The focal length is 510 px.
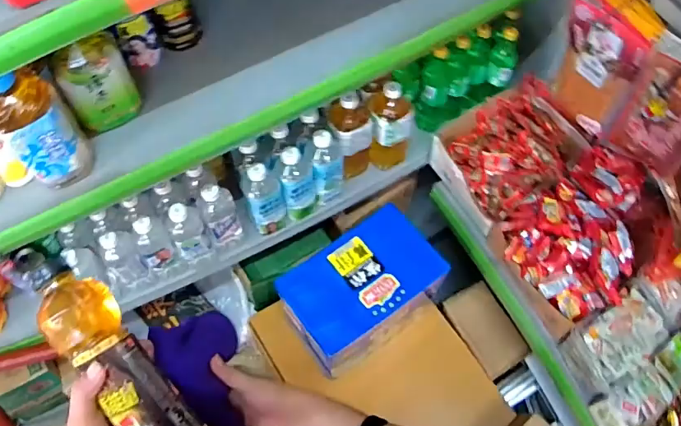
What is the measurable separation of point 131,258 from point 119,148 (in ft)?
0.875

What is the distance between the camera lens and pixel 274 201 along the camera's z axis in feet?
3.051

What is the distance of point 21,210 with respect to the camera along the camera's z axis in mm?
631

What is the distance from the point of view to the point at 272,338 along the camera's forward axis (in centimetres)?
116.4

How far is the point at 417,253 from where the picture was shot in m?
0.958

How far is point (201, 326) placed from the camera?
494 mm

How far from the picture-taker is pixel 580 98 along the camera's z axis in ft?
2.801

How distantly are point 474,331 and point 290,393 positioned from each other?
77.4 centimetres

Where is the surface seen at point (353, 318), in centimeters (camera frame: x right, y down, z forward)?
(2.9, 19.3, 91.5)

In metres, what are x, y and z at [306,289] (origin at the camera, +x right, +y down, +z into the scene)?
(-0.059, 0.145, 0.951)

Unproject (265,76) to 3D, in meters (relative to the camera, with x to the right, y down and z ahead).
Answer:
(-0.113, -0.207, 0.747)

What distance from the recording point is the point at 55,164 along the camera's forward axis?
1.917 feet

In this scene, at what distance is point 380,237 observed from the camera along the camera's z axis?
0.976 m

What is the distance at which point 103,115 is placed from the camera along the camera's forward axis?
2.084 ft
